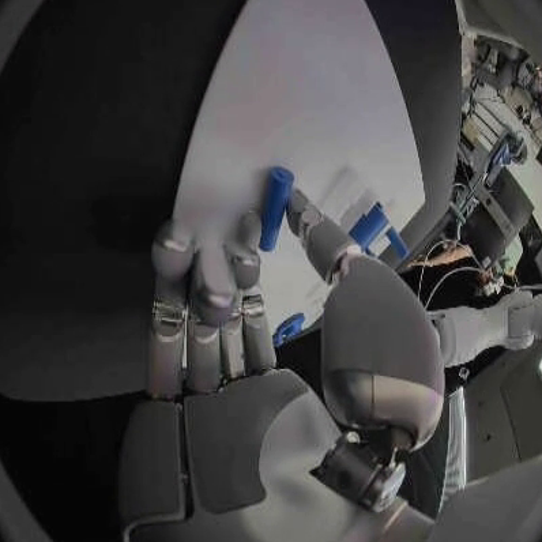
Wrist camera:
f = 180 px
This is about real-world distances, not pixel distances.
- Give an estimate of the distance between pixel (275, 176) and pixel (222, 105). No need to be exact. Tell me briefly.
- Looks like 0.04 meters.
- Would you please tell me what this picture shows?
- It shows a wrist-camera view of a grey robotic hand among several blue objects on a pale surface.
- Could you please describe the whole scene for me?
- A grey robotic hand with jointed fingers reaches over a pale surface, with a blue cylindrical object between its thumb and fingers. A few other blue objects lie nearby. On the right, the background is cluttered with cables and various equipment.
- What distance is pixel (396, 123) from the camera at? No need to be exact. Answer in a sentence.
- The depth is 0.11 meters.
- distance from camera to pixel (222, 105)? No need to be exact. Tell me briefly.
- 0.07 meters.
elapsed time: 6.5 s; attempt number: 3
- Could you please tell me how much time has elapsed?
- 6.5 seconds
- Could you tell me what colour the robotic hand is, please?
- The robotic hand is grey.
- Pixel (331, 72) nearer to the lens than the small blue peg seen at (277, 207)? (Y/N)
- Y
